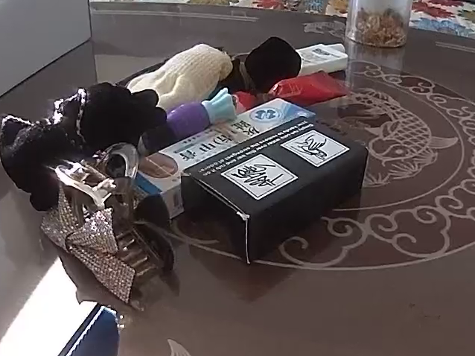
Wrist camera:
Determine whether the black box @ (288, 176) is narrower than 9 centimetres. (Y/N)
Y
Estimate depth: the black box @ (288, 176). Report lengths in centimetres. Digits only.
25.3
